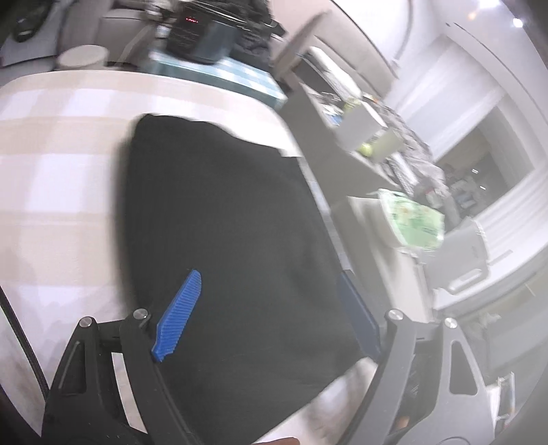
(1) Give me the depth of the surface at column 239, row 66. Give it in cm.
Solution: I'd say 93.2 cm.
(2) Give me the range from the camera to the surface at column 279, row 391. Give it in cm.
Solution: I'd say 19.0 cm.
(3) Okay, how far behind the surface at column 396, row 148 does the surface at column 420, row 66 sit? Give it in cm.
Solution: Roughly 175.3 cm farther from the camera.
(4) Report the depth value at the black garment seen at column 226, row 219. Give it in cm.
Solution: Estimated at 25.3 cm.
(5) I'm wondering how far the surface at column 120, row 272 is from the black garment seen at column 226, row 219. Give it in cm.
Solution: Straight line: 14.3 cm.
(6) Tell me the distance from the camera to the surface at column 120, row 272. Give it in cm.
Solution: It's roughly 18.1 cm from the lens.
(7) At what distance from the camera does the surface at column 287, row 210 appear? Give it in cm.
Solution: I'd say 31.9 cm.
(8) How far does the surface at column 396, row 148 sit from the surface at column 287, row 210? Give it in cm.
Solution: The distance is about 68.3 cm.
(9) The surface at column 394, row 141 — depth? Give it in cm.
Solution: The surface at column 394, row 141 sits about 69.6 cm away.
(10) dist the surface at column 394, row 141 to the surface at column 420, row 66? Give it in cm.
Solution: ~394.6 cm
